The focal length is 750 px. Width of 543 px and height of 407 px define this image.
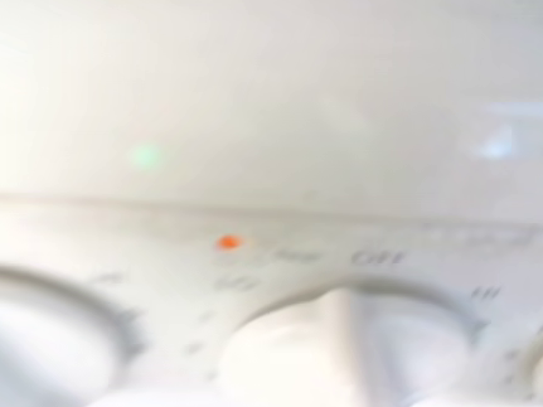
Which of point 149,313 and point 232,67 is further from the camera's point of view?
point 149,313

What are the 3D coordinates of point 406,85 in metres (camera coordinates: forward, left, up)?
(0.101, -0.018, 0.016)

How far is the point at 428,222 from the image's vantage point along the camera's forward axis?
0.122 meters

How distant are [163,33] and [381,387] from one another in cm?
7.3

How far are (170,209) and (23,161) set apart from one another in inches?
0.89

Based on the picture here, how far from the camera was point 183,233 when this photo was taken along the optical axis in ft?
0.397

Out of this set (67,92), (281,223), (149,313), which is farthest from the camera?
(149,313)

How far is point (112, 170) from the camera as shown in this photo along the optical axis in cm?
10.7

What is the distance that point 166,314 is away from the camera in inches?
5.58

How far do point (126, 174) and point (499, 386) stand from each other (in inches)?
4.46

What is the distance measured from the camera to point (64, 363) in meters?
0.138

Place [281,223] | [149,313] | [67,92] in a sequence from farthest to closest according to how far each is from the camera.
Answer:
1. [149,313]
2. [281,223]
3. [67,92]

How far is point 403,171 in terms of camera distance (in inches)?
4.36

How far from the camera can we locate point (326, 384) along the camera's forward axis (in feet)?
0.428

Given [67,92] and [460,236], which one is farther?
[460,236]

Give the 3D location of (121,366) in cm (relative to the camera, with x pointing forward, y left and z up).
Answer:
(15.6, 3.1, -3.4)

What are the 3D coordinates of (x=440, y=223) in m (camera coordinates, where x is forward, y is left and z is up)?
(0.122, -0.027, -0.003)

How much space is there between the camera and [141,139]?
10.2 cm

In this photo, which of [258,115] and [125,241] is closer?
[258,115]

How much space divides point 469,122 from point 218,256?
0.047 meters

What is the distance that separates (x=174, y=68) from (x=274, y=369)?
0.222 ft

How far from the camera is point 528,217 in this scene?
0.122 m
